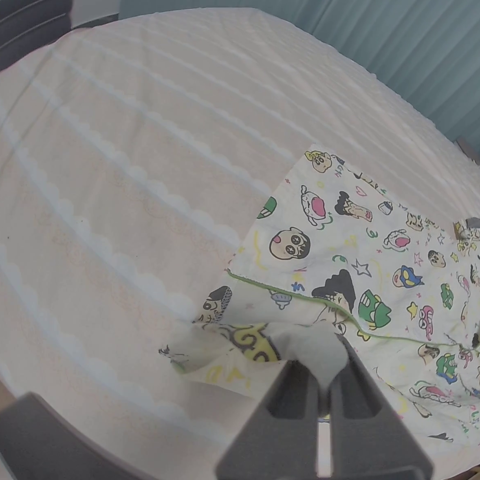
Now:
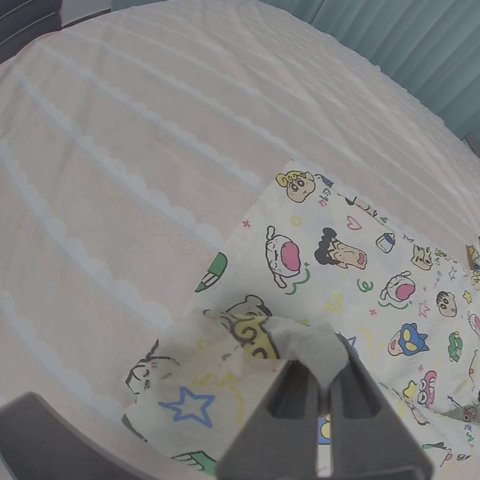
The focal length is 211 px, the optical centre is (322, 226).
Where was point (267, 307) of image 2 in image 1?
[305, 234]
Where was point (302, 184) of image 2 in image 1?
[322, 160]
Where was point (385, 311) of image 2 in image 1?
[388, 252]
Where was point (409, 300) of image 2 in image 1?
[405, 247]
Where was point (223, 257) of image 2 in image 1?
[273, 200]
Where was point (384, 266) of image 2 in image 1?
[385, 223]
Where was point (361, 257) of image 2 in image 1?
[368, 214]
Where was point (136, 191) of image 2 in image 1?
[204, 153]
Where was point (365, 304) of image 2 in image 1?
[373, 245]
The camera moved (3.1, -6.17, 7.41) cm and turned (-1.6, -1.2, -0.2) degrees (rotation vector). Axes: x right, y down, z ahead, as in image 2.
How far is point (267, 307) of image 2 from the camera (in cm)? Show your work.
Same point in image 1: (305, 234)
Lens distortion: small
Without the rotation = (305, 234) rotated by (1.6, 1.2, 0.2) degrees = (309, 228)
Parallax in y = 228 - 307 = -79 px
Pixels from centre = 228 - 226 = 2 px
Depth = (focal length · move down - pixels from centre · move ahead) / parallax = (211 · (-6.17) - 2 · 7.41) / (-79) = (-1301.87 - 14.82) / (-79) = -1316.69 / (-79) = 16.7 cm
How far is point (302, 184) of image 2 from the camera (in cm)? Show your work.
Same point in image 1: (322, 160)
Lens distortion: small
Without the rotation = (322, 160) rotated by (1.6, 1.2, 0.2) degrees = (327, 153)
Parallax in y = 153 - 184 = -31 px
Pixels from centre = 153 - 226 = -73 px
Depth = (focal length · move down - pixels from centre · move ahead) / parallax = (211 · (-6.17) - (-73) · 7.41) / (-31) = (-1301.87 - (-540.93)) / (-31) = -760.94 / (-31) = 24.5 cm
